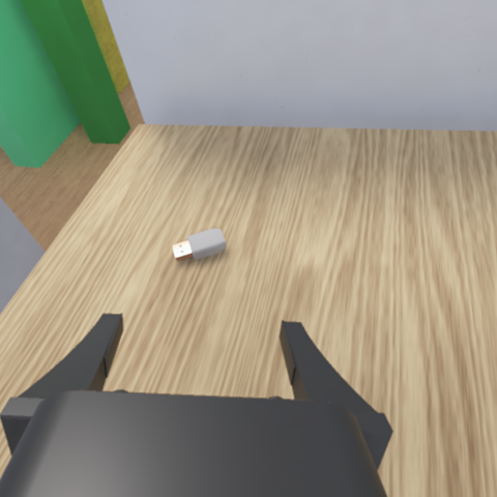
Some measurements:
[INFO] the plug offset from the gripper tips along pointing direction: 120 millimetres.
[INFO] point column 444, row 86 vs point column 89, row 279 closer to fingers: Point column 89, row 279.
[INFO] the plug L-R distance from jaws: Left: 5 millimetres.
